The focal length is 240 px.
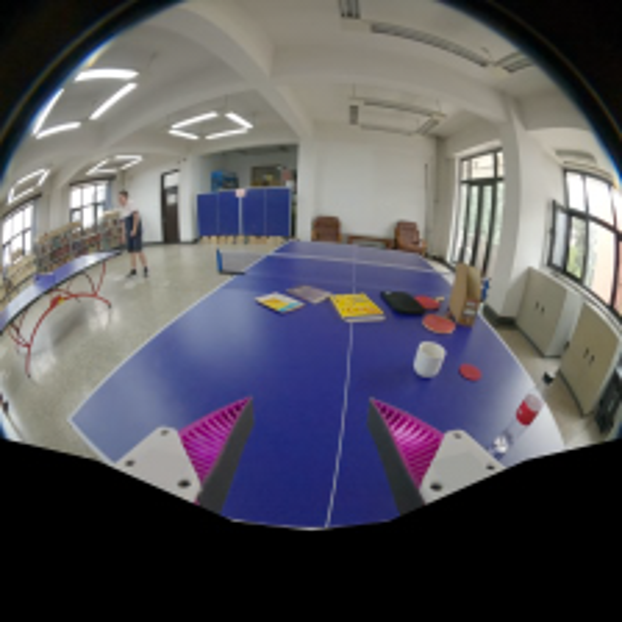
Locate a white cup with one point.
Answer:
(431, 359)

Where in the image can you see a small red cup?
[528,412]

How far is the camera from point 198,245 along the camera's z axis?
6867 millimetres

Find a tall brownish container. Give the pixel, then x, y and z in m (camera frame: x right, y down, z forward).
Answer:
[467,290], at (0.824, -0.106, 1.084)

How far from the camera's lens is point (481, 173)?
12.148 feet

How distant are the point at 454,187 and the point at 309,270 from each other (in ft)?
18.216

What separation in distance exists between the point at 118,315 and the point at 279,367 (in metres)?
3.399

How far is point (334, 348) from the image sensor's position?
2.729ft

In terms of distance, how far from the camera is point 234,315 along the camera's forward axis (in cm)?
103.9

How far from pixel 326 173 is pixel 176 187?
4.997 metres

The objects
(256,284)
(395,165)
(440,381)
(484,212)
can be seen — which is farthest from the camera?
(395,165)

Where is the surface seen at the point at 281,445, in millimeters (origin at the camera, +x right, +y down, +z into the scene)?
(-64, 296, 469)

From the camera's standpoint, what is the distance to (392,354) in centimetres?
80.6

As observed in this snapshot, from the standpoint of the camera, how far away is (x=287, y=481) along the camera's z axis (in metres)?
0.386

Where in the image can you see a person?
(131, 240)

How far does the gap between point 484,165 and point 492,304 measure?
10.950ft

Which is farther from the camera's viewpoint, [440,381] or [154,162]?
[154,162]

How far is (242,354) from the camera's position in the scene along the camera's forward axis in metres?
0.782

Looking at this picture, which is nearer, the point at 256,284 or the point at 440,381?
the point at 440,381

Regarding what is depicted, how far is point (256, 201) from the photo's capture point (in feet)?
19.953

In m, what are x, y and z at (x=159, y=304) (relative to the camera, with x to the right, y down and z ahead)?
(-2.250, -0.092, 3.099)
